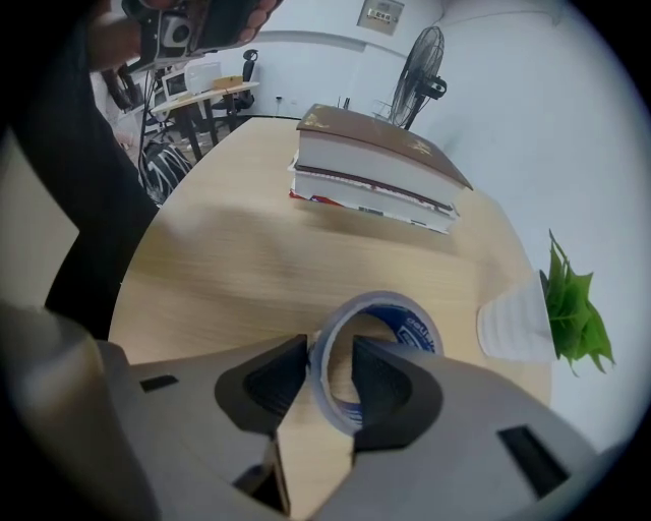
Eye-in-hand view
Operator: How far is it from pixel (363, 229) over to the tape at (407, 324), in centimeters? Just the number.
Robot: 11.9
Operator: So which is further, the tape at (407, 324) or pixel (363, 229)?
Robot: pixel (363, 229)
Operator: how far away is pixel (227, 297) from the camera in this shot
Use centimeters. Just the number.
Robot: 12.1
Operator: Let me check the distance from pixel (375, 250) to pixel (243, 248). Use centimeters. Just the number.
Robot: 14.6
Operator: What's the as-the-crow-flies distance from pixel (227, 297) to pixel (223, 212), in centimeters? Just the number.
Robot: 10.5
